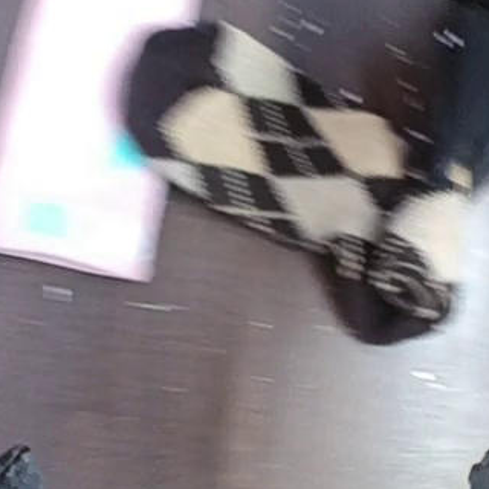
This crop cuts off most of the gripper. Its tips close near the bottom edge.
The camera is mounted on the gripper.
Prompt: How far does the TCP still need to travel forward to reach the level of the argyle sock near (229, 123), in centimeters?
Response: Roughly 14.5 cm.

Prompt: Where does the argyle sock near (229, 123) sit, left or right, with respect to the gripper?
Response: Hmm, left.

